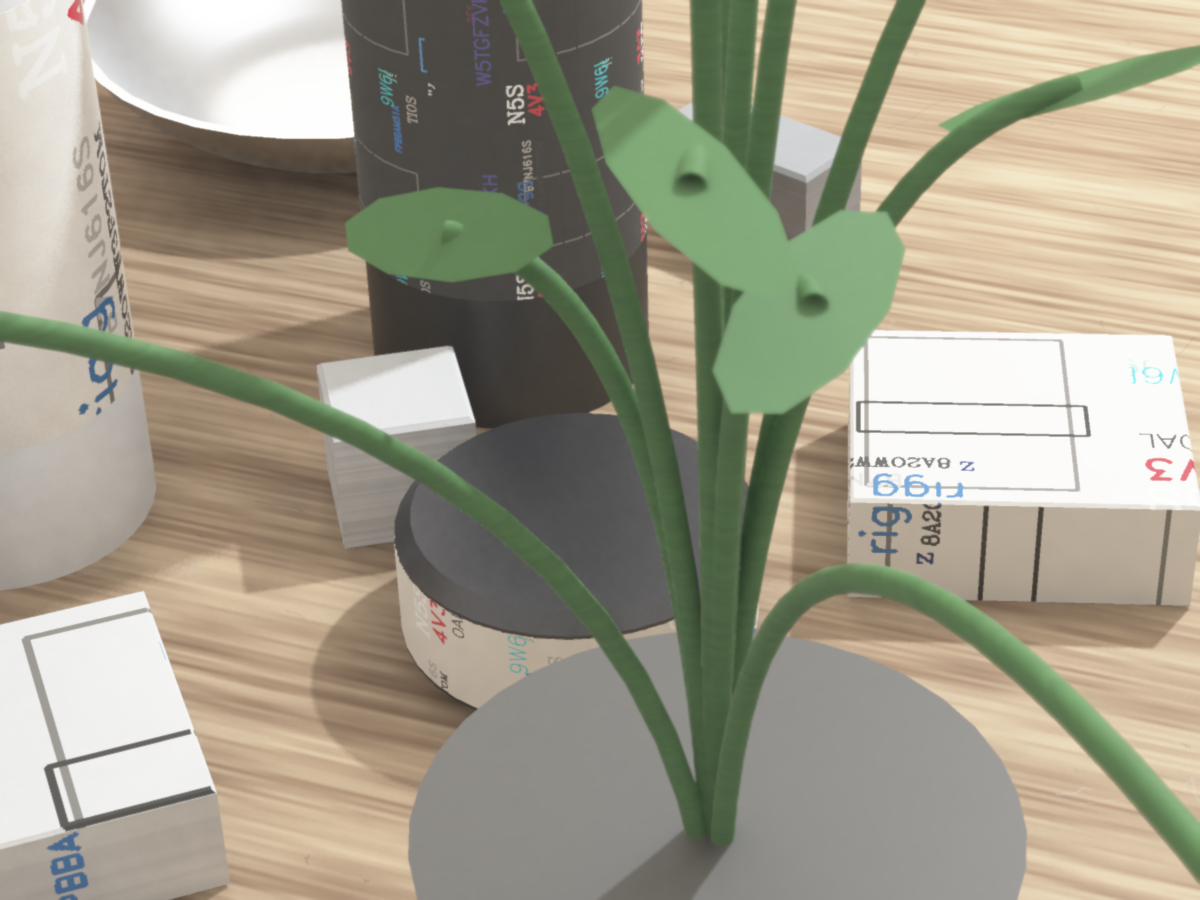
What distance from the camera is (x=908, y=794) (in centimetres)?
45.6

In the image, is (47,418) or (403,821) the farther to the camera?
(47,418)

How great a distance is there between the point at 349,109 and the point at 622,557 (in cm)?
29.1

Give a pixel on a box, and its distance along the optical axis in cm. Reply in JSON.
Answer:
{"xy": [1024, 466], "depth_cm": 64.0}

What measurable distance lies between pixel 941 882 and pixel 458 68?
0.282 m

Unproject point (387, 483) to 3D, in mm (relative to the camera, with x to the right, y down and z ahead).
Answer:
(-52, 8, 660)

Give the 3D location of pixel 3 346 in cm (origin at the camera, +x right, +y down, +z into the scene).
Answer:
(-13.8, -2.4, 62.3)

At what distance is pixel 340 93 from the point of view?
861 millimetres

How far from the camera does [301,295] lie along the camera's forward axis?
769mm

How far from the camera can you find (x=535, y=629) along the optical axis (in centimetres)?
59.2

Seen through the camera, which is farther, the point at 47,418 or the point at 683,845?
the point at 47,418

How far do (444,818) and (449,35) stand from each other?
25.1 cm

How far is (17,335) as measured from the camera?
34.7 cm

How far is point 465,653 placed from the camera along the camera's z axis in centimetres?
60.4

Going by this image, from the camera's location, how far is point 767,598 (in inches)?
25.58

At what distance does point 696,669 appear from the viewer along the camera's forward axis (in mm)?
428

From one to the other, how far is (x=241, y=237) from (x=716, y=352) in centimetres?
43.9

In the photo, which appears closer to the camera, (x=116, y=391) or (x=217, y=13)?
(x=116, y=391)
